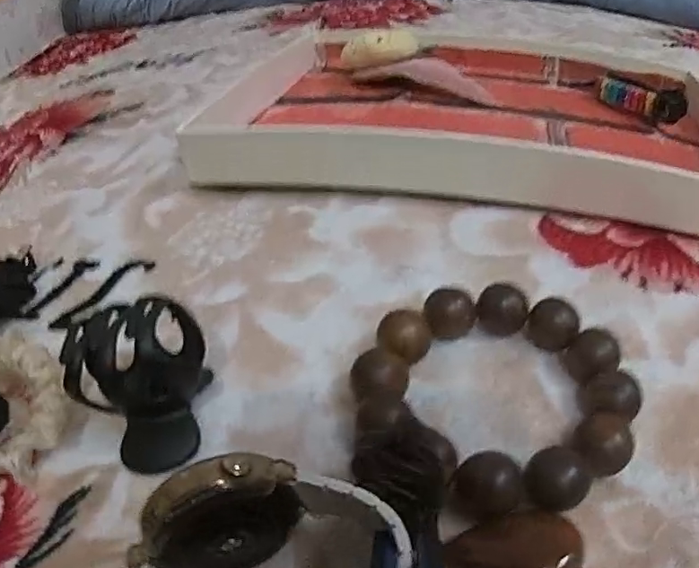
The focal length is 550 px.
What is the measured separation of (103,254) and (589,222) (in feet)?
0.815

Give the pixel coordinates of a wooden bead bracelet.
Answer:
(492, 395)

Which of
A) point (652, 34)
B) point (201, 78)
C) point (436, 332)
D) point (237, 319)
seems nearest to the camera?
point (436, 332)

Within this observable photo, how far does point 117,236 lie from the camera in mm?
290

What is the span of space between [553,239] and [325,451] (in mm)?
149

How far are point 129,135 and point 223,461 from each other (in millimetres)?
372

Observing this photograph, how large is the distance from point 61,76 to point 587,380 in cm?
89.7

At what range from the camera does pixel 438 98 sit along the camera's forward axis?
38.4 centimetres

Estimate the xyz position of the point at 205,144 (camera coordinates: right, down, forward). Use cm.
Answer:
(-7.9, -7.9, 29.4)

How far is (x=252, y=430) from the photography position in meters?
0.174

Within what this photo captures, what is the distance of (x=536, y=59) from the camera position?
42.4cm

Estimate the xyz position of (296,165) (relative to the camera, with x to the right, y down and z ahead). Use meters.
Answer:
(-0.028, -0.063, 0.288)

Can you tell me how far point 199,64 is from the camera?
0.582 metres

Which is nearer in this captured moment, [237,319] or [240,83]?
[237,319]

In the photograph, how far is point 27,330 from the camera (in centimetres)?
23.4

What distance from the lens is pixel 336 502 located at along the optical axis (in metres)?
0.121

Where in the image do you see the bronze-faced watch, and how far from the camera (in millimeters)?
(222, 529), 118 millimeters

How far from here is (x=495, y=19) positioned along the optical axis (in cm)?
63.8

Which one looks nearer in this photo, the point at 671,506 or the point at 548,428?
the point at 671,506
